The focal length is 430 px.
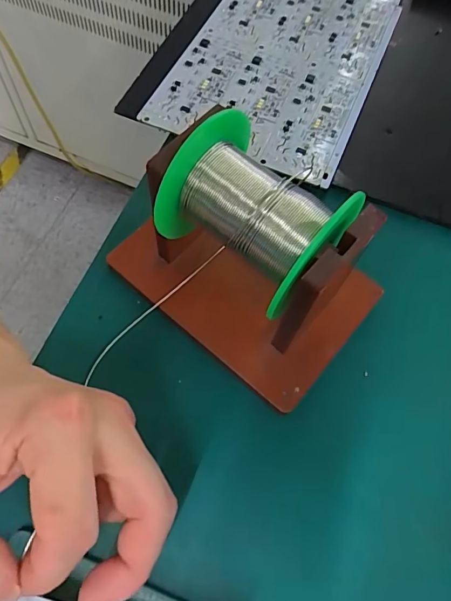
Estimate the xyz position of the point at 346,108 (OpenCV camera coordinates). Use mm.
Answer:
(84, -134, 301)

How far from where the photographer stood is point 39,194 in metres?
1.143

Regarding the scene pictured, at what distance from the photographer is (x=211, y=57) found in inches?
12.34

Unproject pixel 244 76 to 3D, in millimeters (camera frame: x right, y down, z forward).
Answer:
(14, -162, 312)

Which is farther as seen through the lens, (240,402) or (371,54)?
(371,54)

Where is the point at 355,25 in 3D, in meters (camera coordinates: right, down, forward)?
(0.101, -0.215, 0.335)

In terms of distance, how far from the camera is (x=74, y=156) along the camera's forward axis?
1045mm

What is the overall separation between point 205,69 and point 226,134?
0.486 ft

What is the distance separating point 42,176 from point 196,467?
1137 millimetres

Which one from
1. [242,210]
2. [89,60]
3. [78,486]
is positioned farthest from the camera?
[89,60]

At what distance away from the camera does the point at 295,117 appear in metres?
0.293

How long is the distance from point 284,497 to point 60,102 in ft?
3.032

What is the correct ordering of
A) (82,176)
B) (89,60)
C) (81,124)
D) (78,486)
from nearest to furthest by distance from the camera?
(78,486) → (89,60) → (81,124) → (82,176)

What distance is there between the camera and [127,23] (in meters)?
0.704

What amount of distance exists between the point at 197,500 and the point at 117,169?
3.116 feet

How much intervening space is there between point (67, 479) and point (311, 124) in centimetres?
25.8

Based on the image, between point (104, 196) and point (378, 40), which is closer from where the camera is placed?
point (378, 40)

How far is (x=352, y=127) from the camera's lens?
296 mm

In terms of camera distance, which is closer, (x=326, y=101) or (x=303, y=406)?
(x=303, y=406)

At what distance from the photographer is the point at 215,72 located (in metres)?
0.308

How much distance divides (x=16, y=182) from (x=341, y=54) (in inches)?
41.31

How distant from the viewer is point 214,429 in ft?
0.756

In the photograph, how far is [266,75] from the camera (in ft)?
1.004
